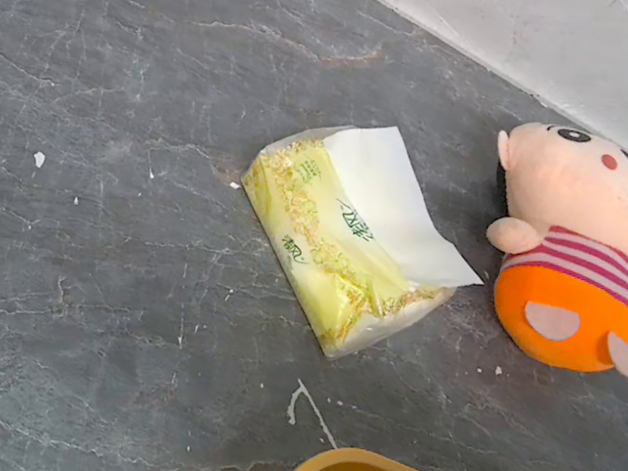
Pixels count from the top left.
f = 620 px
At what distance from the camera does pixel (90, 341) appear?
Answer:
32.6 cm
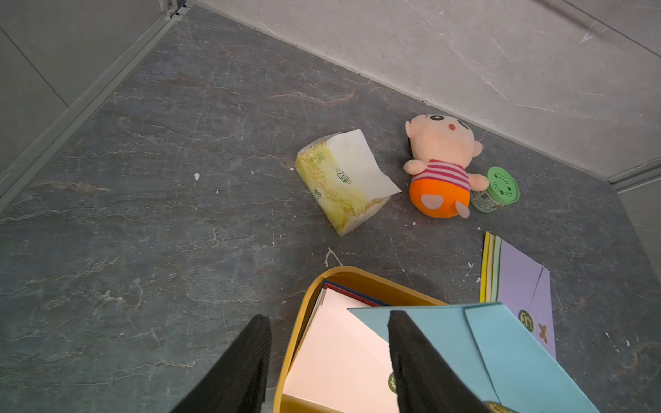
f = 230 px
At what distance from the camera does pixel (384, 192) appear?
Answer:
32.9 cm
